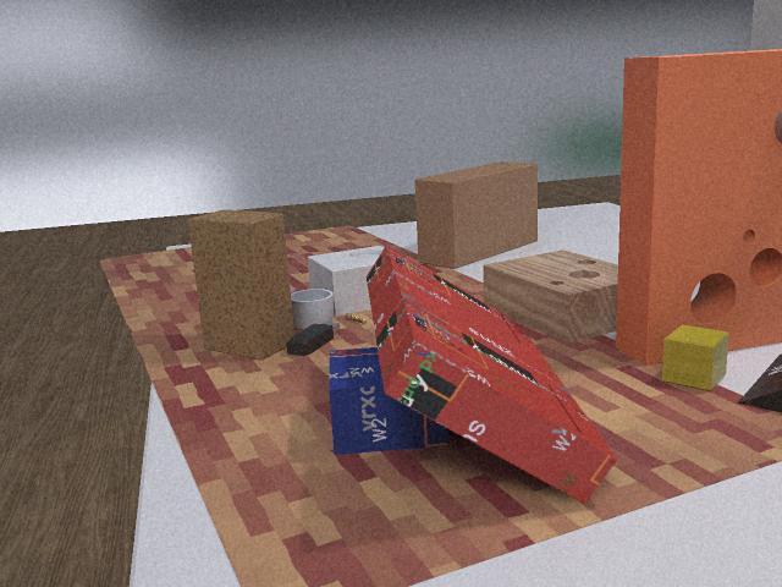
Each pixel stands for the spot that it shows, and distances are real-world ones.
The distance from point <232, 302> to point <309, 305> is 6.4 centimetres.
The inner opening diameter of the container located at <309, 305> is 2.8 centimetres.
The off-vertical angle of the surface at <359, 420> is 0 deg.
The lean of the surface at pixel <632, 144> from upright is 0 deg.
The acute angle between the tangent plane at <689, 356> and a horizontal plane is 90 deg.
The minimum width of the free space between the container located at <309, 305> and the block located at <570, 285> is 10.9 centimetres.
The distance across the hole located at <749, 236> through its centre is 0.8 centimetres.
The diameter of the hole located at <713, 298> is 3.1 centimetres.
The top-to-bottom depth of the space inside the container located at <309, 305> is 1.9 centimetres.
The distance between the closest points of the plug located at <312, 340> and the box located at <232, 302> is 0.5 centimetres.
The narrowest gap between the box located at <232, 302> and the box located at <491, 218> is 21.1 centimetres.
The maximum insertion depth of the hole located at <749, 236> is 0.4 centimetres.
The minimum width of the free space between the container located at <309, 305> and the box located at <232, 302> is 2.4 centimetres.
